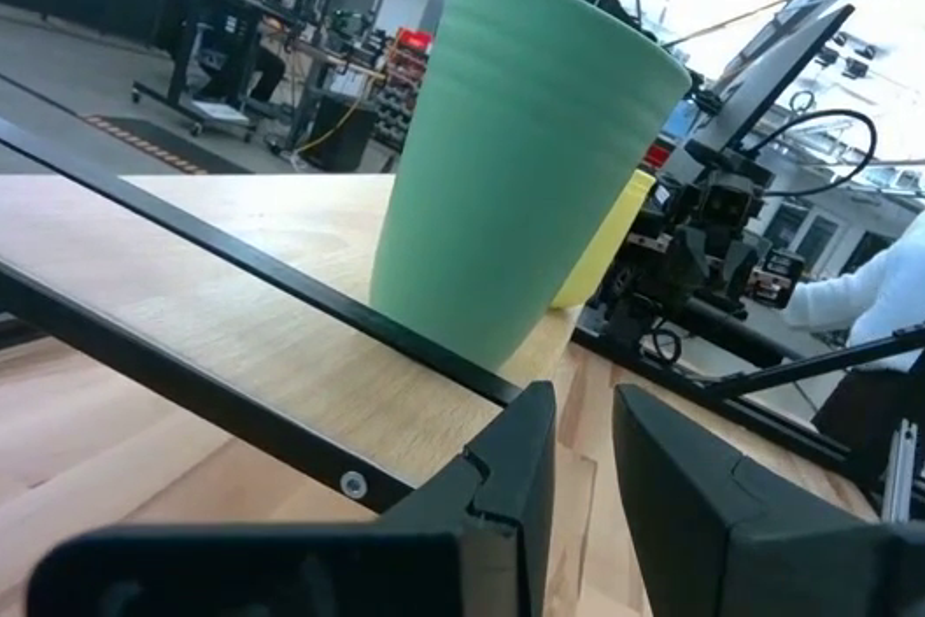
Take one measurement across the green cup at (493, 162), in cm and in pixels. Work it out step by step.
Real size ≈ 7.2 cm
Endpoints: (414, 118), (600, 222)
Apparent size = √((600 − 414)² + (222 − 118)²) = 213 px
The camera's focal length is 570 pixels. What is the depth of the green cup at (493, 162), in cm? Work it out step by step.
Distance = focal length × real size / apparent size = 570 × 7.2 / 213 = 19.3 cm
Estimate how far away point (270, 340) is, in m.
0.175
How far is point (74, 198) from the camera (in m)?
0.203
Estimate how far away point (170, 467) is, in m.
0.315
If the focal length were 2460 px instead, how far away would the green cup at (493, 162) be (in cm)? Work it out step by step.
Distance = focal length × real size / apparent size = 2460 × 7.2 / 213 = 83.2 cm
